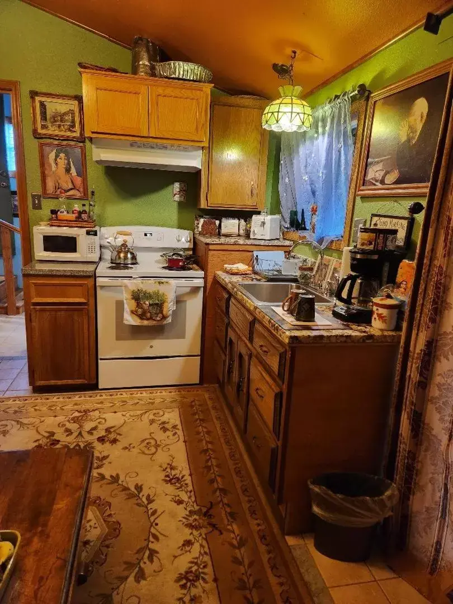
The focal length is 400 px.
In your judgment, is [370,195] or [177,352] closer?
[370,195]

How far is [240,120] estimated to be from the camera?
3.02 metres

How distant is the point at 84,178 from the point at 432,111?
8.36ft

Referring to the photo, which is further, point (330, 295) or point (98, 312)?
point (98, 312)

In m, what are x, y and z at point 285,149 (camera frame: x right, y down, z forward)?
(0.46, -1.20, 3.11)

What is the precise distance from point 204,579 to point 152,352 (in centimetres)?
165

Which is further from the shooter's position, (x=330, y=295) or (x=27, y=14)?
(x=27, y=14)

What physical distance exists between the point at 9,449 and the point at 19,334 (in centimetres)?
217

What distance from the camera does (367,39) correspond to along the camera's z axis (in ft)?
6.51

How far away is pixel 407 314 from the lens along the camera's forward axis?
150cm

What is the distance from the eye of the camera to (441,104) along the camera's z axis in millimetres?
1630

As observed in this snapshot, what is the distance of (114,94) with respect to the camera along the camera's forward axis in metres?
2.70

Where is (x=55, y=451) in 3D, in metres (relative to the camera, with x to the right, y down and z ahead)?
(-0.61, 0.53, 1.41)

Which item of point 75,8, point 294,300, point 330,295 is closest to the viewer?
point 294,300

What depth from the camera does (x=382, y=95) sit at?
1.97 metres

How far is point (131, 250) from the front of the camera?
3.05 m

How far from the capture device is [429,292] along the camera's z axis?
1413 millimetres

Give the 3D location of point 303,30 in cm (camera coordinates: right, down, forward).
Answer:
(40, -142, 206)

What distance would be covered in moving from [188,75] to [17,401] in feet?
8.38

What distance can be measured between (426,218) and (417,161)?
483 millimetres

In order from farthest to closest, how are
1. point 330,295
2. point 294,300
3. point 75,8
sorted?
1. point 75,8
2. point 330,295
3. point 294,300

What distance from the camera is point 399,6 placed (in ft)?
5.50

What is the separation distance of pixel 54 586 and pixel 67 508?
10.0 inches
